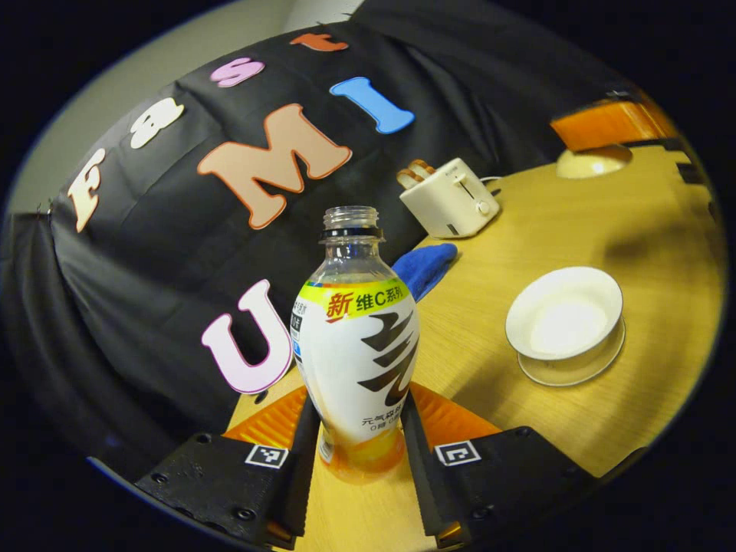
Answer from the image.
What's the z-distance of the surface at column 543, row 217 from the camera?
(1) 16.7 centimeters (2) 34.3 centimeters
2
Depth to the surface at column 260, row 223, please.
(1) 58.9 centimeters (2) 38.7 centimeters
1
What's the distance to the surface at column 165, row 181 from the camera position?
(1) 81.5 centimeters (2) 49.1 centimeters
2
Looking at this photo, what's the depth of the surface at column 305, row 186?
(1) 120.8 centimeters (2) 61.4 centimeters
2
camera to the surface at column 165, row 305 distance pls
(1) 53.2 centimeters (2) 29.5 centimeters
1
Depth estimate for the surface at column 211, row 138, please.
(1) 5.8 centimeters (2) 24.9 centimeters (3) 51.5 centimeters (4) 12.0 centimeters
3
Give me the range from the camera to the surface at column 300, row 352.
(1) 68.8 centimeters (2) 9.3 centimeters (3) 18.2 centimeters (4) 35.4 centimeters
2
